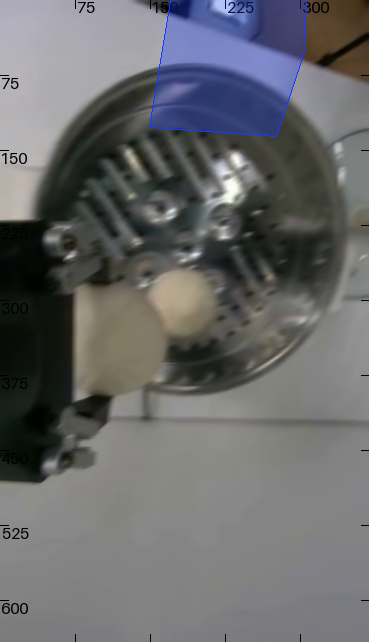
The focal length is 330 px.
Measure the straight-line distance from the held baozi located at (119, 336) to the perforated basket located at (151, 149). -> 22.9 cm
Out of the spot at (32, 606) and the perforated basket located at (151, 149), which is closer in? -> The spot at (32, 606)
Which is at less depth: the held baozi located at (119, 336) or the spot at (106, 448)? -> The held baozi located at (119, 336)
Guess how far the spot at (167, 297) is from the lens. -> 34.2 cm
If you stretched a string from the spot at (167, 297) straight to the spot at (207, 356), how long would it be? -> 9.8 cm
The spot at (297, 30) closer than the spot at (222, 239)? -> No
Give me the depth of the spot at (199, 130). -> 34.5 cm
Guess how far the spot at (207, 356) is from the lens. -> 39.7 cm
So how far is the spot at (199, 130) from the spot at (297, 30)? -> 115.1 cm
